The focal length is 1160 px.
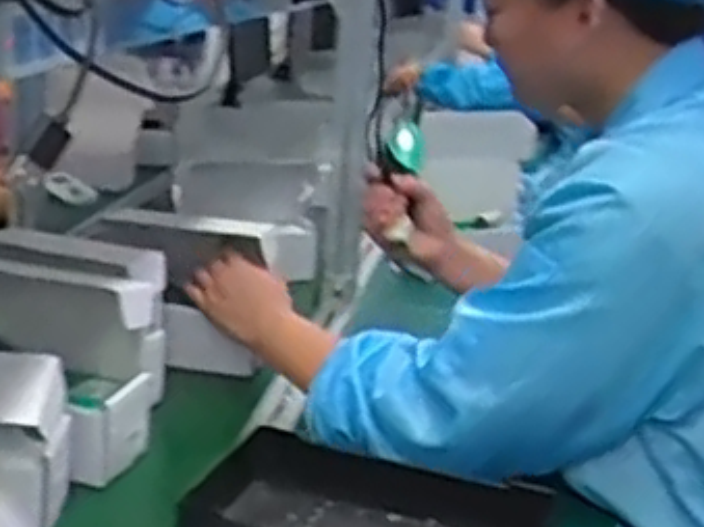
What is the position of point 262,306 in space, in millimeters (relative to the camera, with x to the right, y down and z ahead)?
(-91, 43, 1177)

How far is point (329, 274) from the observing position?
1512 mm

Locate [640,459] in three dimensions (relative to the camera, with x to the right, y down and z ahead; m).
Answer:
(0.229, 0.156, 0.964)

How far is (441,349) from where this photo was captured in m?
0.976

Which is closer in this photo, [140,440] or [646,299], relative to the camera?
[646,299]

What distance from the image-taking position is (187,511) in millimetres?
840

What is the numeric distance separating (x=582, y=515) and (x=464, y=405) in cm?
14.8

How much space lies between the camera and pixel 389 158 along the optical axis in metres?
1.323

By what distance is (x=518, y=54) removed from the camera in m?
1.011

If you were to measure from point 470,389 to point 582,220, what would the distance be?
0.162 metres

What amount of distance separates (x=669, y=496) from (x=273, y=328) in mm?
409

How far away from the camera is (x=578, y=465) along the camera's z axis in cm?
100.2

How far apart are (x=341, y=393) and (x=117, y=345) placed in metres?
0.200

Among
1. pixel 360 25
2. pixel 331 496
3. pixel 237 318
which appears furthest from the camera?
pixel 360 25

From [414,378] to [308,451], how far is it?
0.107 meters

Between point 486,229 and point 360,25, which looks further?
point 486,229

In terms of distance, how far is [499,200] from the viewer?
177.0 centimetres

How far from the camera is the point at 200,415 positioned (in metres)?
1.228

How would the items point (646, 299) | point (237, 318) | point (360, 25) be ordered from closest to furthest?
1. point (646, 299)
2. point (237, 318)
3. point (360, 25)

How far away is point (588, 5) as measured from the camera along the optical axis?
939 mm

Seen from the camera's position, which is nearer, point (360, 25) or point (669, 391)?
point (669, 391)

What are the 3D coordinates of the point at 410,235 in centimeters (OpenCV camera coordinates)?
(6.2, -3.1, 127.6)

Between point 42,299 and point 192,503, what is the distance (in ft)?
0.889
